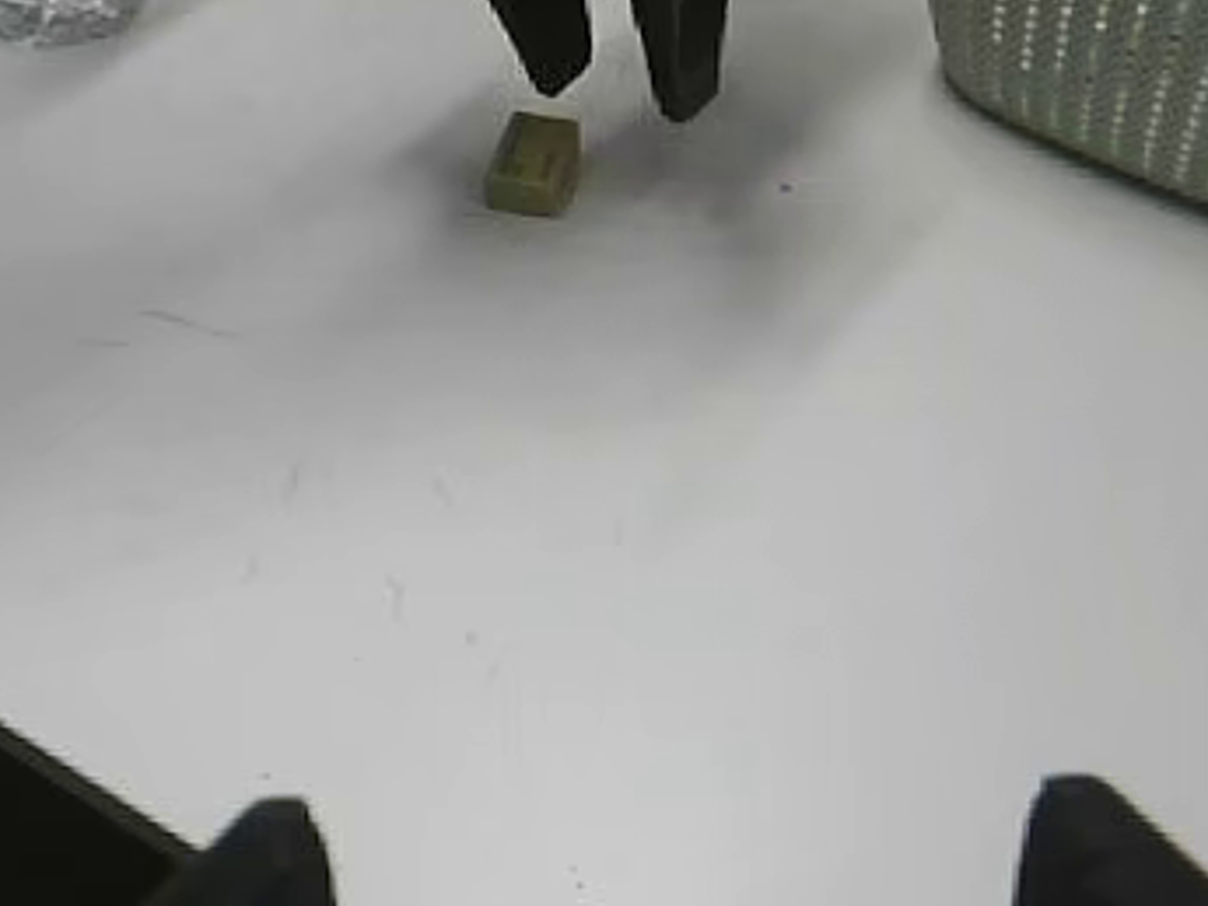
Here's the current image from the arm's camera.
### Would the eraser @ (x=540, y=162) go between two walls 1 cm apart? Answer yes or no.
no

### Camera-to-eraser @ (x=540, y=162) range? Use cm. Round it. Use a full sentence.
In camera coordinates, the eraser @ (x=540, y=162) has a depth of 50 cm.

